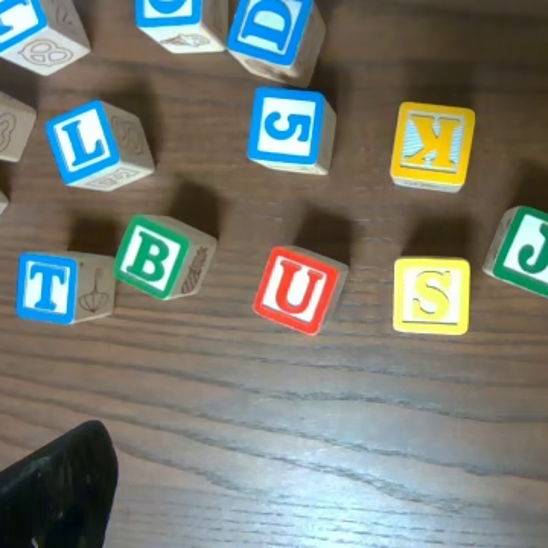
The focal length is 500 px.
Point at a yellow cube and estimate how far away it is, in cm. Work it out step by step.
Position in the image: (431, 311)
Edge pixels: (431, 258), (431, 334)
Size in pixels = 334 - 258 = 76 px
Actual size ≈ 3.1 cm
Distance from the camera = focal length × actual size / size in pixels = 500 × 3.1 / 76 = 20.4 cm
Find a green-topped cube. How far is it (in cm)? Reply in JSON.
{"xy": [539, 245], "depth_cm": 19.1}
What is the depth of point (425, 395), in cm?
23.2
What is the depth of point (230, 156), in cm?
23.9
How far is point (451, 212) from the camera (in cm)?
22.5
